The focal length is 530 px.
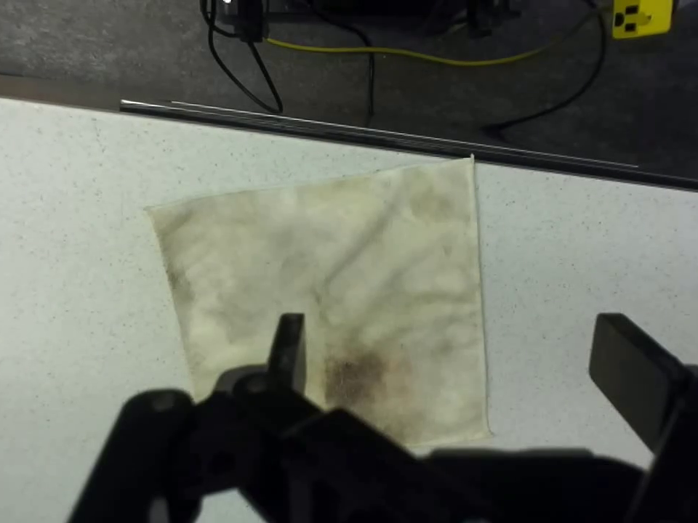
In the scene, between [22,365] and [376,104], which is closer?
[22,365]

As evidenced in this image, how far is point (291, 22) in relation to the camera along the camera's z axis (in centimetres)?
125.1

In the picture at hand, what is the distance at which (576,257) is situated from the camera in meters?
0.495

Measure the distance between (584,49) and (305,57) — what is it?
0.672 metres

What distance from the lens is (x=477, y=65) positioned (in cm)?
128.9

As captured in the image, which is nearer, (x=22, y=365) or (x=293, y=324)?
(x=293, y=324)

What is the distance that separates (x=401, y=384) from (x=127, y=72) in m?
1.139

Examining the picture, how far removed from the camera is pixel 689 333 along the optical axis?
522 millimetres

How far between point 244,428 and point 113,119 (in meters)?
0.416

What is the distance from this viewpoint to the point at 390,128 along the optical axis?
1.329 meters

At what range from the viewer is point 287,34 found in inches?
49.52

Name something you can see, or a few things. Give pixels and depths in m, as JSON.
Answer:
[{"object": "towel", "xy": [342, 253], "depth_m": 0.488}]

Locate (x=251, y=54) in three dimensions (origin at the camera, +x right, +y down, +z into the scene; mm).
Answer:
(-236, -502, 1285)

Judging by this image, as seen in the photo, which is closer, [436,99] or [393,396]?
[393,396]

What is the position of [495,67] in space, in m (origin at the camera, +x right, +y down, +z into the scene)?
(0.353, -0.469, 1.290)

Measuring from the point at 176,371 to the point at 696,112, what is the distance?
54.85 inches

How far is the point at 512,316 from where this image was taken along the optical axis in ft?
1.680

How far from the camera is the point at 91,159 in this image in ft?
1.518
